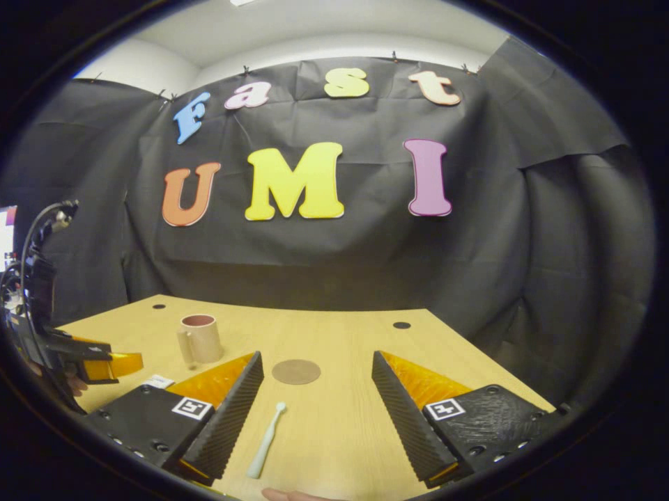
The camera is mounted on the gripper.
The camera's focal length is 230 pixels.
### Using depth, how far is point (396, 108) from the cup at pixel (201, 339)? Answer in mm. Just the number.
1050

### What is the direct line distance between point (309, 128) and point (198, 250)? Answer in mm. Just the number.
705

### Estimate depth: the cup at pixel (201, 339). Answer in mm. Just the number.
330

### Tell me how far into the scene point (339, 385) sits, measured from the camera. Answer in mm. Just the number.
322

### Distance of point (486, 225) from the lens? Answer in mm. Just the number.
651

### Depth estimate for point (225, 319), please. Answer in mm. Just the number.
620

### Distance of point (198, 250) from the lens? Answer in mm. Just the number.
765

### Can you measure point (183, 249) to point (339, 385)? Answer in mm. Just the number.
819

